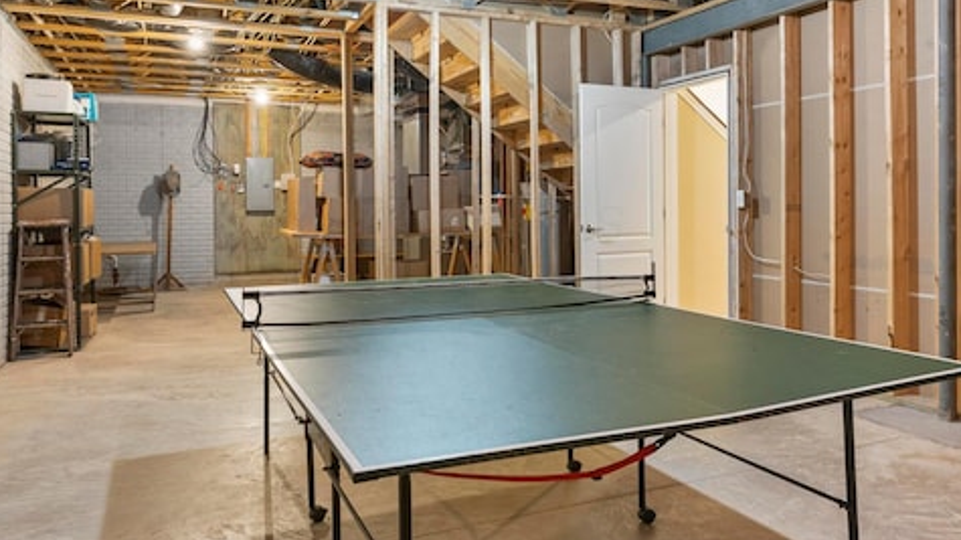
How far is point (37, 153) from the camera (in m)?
6.043
